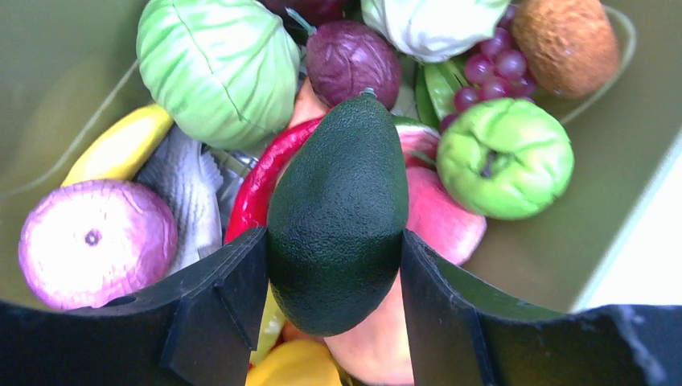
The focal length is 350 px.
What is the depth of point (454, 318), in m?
0.07
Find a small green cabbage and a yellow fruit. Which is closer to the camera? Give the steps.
Small green cabbage: at (219, 55), depth ≈ 17.7 cm
Yellow fruit: at (114, 157), depth ≈ 21.7 cm
Compare the depths: 17.7 < 21.7
Answer: small green cabbage
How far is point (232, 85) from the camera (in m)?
0.18
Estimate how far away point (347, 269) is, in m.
0.12
